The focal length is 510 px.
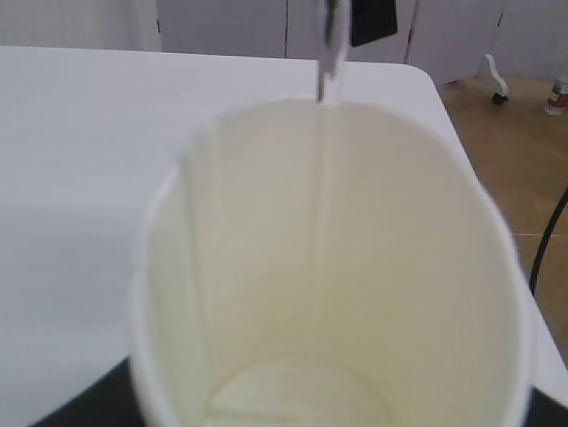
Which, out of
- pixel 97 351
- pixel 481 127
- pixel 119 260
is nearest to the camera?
pixel 97 351

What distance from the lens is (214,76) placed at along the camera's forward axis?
46.6 centimetres

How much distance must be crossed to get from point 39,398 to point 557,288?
1.17 metres

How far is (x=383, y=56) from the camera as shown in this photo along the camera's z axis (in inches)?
62.87

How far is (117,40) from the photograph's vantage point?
1258 millimetres

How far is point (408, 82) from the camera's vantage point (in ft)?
1.53

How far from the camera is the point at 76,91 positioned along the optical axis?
1.411 feet

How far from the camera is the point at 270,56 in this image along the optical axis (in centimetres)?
146.6

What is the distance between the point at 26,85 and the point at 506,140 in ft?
4.97

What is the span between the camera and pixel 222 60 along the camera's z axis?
49.4 cm

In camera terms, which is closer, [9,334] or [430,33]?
[9,334]

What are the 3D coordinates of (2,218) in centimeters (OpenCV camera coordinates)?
(-16.6, 0.3, 30.9)

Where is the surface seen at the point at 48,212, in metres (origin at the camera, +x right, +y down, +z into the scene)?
(-0.142, 0.000, 0.314)

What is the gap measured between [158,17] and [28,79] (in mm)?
1031

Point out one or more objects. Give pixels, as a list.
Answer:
- little water (300,423)
- cream cup (331,288)

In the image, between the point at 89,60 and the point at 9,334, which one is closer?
the point at 9,334

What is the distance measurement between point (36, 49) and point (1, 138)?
0.15 meters

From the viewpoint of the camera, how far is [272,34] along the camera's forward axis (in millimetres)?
1426
